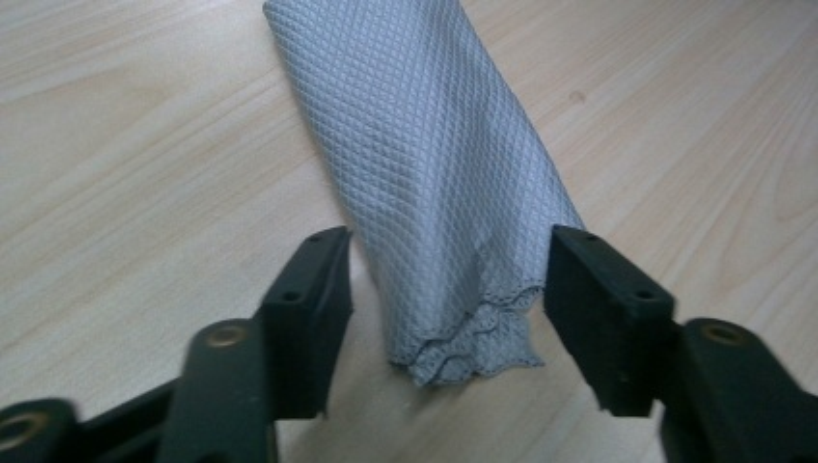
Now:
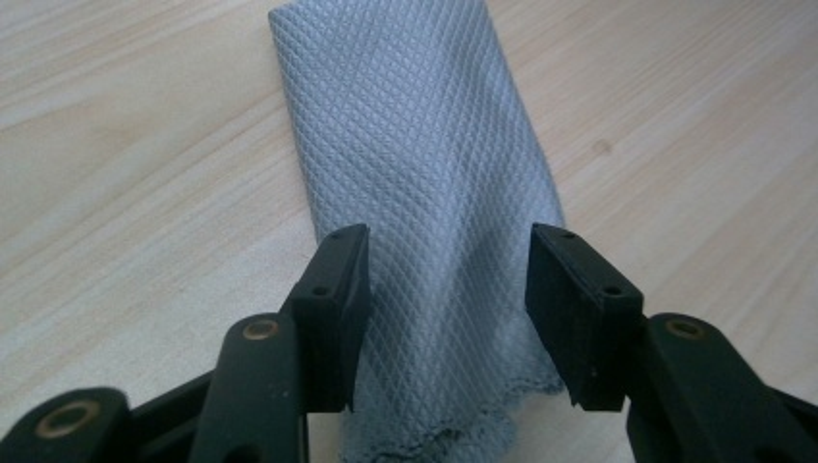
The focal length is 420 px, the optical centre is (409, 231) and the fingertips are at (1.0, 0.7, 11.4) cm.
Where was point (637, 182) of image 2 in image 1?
[609, 123]
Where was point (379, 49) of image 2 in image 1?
[365, 24]
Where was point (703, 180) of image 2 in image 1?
[664, 120]
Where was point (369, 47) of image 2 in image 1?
[356, 26]
